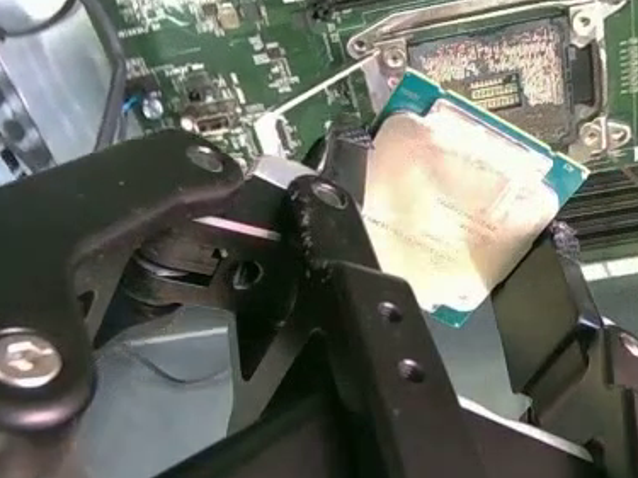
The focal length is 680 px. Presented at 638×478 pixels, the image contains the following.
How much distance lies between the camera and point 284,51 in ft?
0.85

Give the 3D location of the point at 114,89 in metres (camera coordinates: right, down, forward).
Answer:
(-0.072, -0.054, 0.252)

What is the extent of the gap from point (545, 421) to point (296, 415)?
0.192ft

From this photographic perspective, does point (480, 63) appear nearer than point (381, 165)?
No

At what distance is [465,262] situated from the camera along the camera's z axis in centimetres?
15.0

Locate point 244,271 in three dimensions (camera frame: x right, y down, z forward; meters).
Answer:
(-0.012, 0.005, 0.109)

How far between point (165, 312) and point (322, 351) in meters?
0.03

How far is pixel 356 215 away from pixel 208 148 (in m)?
0.03

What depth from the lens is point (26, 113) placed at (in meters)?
0.30

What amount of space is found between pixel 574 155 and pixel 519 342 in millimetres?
154

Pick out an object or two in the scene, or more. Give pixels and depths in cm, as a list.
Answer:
- cpu (456, 206): 14.2 cm

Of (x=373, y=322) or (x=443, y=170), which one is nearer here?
(x=373, y=322)

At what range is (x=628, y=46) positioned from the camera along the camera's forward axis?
24.1cm

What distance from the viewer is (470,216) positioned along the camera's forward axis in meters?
0.14

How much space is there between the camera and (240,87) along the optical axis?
0.27 meters

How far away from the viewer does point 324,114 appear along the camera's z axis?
27.3cm

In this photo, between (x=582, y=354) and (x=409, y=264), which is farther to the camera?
(x=409, y=264)

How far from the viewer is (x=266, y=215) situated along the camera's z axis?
0.362ft
